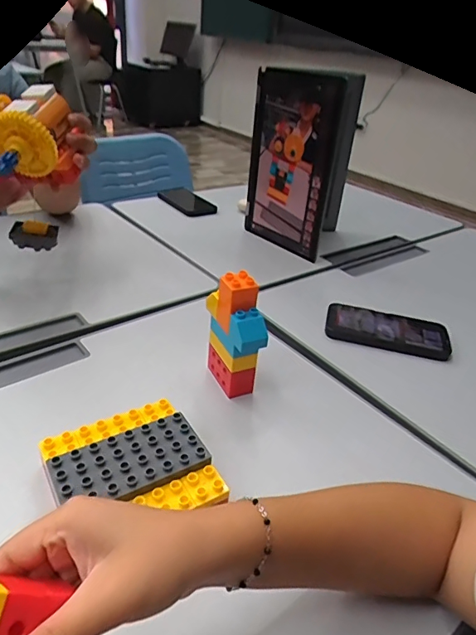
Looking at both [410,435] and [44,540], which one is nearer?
[44,540]

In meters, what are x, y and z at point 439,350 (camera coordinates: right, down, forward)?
(0.264, 0.043, 0.608)

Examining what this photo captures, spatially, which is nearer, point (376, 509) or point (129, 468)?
point (376, 509)

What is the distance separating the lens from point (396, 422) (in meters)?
0.511

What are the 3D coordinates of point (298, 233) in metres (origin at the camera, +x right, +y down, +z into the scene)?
(0.111, -0.156, 0.858)

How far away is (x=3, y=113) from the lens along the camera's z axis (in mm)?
538

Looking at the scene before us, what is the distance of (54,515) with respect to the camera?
241mm

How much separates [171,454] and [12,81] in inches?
33.29

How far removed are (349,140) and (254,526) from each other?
0.850m

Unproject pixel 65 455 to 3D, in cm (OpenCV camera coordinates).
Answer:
(-14.8, 11.9, 39.8)

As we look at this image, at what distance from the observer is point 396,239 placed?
34.82 inches

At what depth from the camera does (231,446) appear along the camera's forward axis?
47.0 centimetres

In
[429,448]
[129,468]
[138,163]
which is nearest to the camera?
[129,468]

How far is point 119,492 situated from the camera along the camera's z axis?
1.226 feet

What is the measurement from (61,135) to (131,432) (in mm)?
399

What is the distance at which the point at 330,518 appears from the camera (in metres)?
0.299

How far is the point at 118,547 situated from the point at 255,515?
82 millimetres

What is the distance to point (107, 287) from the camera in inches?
28.70

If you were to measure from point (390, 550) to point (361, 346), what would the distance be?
13.94 inches

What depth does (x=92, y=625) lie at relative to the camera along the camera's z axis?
0.212 meters

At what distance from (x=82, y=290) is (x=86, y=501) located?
0.508 meters

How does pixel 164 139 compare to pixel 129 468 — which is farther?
pixel 164 139

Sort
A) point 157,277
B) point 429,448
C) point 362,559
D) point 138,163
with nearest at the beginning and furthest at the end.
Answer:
1. point 362,559
2. point 429,448
3. point 157,277
4. point 138,163
